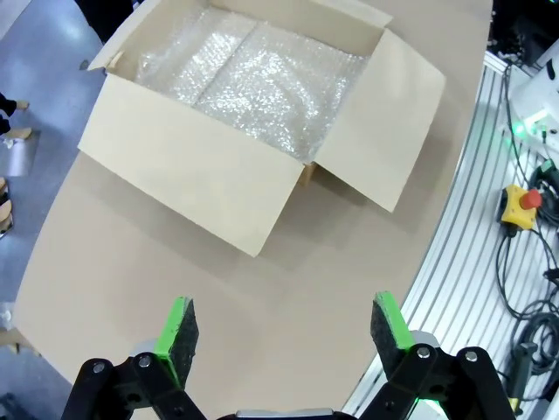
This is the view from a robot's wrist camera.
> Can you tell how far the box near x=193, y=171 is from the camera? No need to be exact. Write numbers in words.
Fifteen inches
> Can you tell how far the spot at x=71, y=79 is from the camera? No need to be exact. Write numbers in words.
Sixty-three inches
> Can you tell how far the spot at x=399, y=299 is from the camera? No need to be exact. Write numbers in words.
Seventeen inches
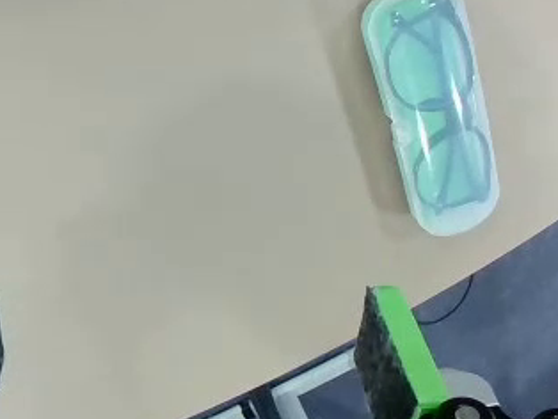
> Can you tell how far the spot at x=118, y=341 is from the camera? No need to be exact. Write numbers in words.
Sixteen inches
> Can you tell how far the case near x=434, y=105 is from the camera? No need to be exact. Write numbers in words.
Fifteen inches
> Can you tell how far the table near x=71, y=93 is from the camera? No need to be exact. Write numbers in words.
Thirteen inches
